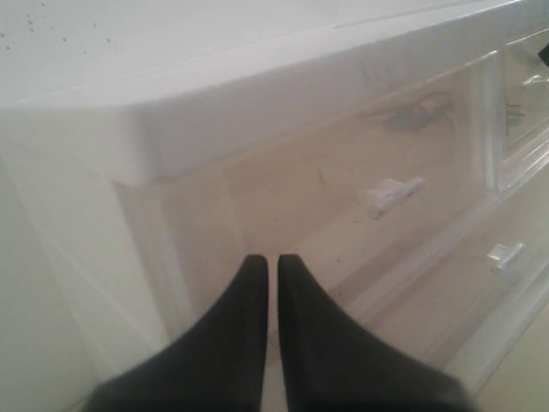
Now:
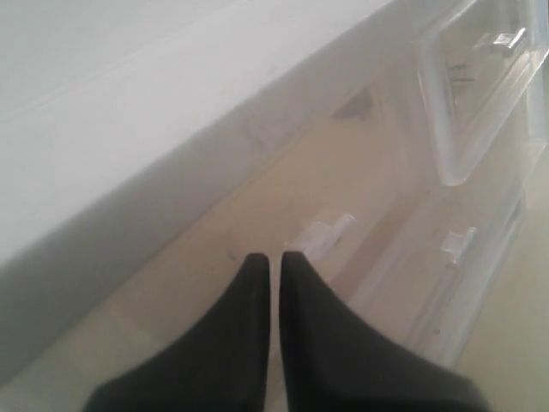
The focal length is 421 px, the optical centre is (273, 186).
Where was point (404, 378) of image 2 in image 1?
on the gripper
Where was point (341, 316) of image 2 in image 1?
on the gripper
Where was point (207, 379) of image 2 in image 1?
on the gripper
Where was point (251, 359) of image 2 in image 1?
on the gripper
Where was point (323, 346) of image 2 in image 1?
on the gripper
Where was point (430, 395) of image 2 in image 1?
on the gripper
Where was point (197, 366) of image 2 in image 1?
on the gripper
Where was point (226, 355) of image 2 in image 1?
on the gripper
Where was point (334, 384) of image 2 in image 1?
on the gripper
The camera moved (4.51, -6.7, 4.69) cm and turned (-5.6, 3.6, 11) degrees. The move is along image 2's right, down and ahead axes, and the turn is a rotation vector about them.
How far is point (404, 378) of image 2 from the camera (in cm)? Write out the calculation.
Match in image 1: it moves with the camera, so can't triangulate
Depth by eye ~ 5.7 cm
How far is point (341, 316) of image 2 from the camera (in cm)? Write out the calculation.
Match in image 1: it moves with the camera, so can't triangulate
Depth by eye ~ 8.1 cm
